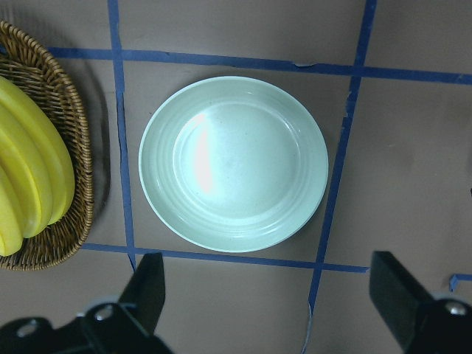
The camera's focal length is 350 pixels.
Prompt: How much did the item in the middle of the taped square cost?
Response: I can't tell from a photo.

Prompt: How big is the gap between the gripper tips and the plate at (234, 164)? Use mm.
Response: 224 millimeters.

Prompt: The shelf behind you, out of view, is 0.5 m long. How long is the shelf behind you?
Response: The shelf behind me is 0.5 m long.

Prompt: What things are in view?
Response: A plate, a basket, bananas, blue tape and gripper fingers.

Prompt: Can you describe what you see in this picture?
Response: A pale, round plate sits inside a square of blue tape on a grey surface, with a wicker basket of yellow bananas to the left and my dark gripper fingers at the bottom.

